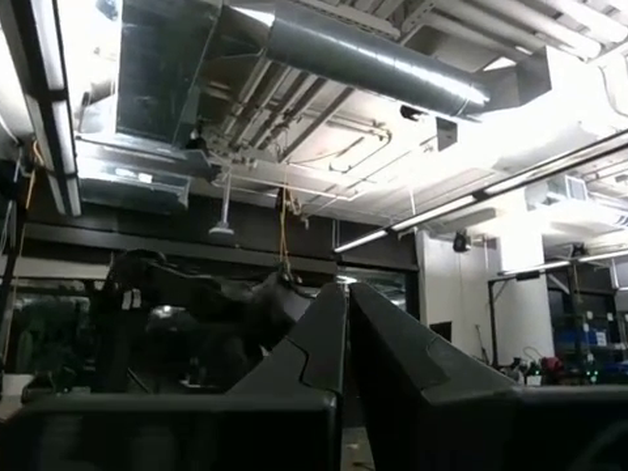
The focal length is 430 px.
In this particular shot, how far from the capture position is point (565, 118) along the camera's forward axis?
9.091 feet

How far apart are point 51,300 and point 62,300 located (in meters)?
0.097

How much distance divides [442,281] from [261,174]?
255.9cm

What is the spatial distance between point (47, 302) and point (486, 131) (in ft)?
14.595

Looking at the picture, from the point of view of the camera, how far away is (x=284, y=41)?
2219 mm

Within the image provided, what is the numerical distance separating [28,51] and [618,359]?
599.2 centimetres

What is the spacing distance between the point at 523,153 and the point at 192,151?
2.884 m

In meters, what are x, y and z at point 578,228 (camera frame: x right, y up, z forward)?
(3.145, 0.086, 5.006)

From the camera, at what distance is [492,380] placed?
61 millimetres

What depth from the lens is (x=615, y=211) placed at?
4432 mm

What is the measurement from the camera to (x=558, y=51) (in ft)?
8.623

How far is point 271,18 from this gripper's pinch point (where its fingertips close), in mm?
2345

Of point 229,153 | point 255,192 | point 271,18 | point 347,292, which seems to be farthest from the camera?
point 255,192

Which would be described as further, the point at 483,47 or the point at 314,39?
the point at 483,47

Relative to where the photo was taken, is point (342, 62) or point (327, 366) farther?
point (342, 62)

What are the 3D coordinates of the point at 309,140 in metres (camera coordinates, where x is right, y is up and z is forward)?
(-0.045, 0.923, 4.133)

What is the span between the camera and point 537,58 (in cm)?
264.6

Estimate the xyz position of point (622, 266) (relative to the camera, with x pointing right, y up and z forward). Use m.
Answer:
(3.686, -0.367, 5.035)

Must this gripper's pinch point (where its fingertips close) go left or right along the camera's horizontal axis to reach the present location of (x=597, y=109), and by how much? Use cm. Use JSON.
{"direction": "right", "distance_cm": 178.3}

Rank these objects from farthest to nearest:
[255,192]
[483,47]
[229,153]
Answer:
[255,192], [229,153], [483,47]

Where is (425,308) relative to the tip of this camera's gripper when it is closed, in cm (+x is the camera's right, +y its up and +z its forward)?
(133.5, -85.4, 500.5)

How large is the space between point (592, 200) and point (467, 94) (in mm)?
2506

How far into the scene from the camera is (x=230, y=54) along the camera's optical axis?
2474mm

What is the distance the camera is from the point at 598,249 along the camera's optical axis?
5105 millimetres

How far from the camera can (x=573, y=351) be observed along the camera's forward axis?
4.788m

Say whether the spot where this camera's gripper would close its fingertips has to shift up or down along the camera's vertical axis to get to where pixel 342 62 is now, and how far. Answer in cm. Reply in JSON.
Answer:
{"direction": "up", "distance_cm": 98.6}

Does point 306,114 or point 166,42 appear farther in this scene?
point 306,114
